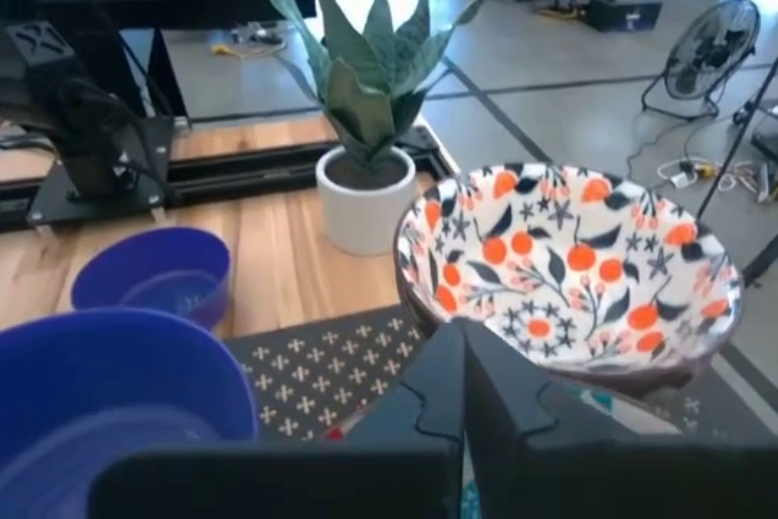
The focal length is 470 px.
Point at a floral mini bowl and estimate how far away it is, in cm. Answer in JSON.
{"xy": [566, 274], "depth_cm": 21.8}
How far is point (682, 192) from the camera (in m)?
2.130
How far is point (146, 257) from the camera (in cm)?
41.7
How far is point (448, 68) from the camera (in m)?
3.121
